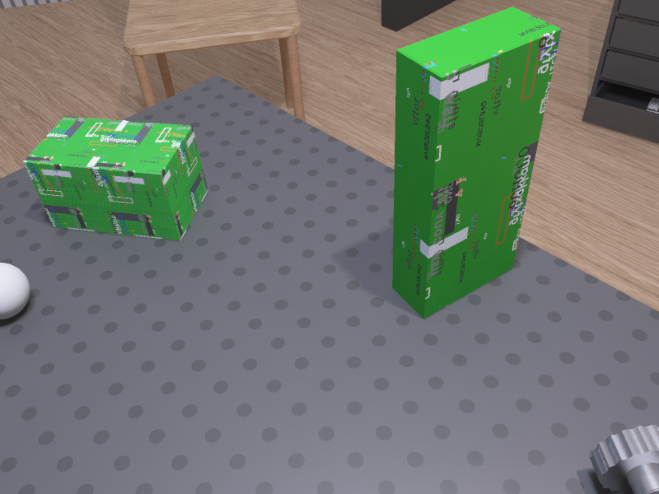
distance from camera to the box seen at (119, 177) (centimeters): 50.2
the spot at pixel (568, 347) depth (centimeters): 44.0
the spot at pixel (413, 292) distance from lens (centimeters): 46.1
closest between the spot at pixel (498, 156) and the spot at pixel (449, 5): spot at pixel (498, 156)
